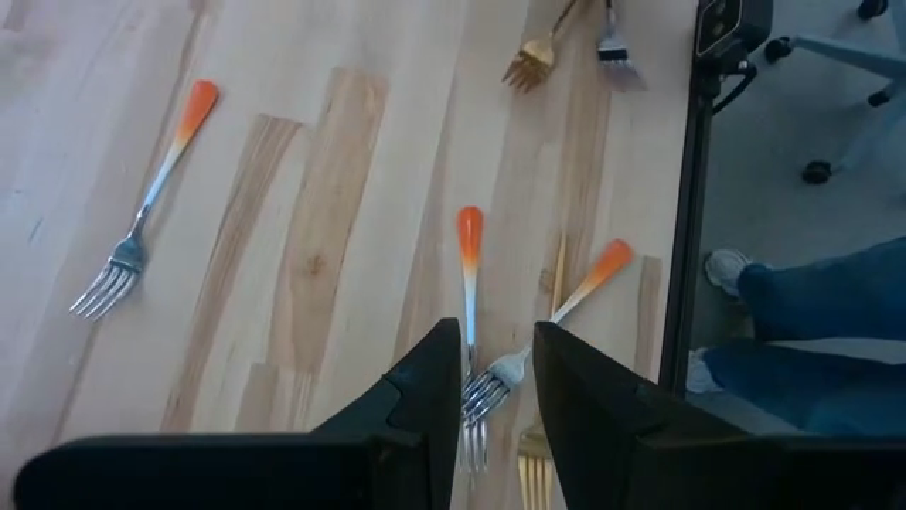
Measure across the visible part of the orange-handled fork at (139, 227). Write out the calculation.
Real span ~ 17.3 cm
Edge pixels: (90, 318), (217, 88)
Span in the image = sqrt((217 - 90)**2 + (318 - 88)**2) = 263 px
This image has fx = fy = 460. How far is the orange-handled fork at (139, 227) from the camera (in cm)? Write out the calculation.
Distance from the camera = focal length * real span / span in the image = 460 * 17.3 / 263 = 30.3 cm
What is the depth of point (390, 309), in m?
0.31
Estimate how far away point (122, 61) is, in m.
0.32
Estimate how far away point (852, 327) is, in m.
0.91
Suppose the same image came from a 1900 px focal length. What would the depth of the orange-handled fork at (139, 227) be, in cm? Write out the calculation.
Distance from the camera = focal length * real span / span in the image = 1900 * 17.3 / 263 = 125.0 cm
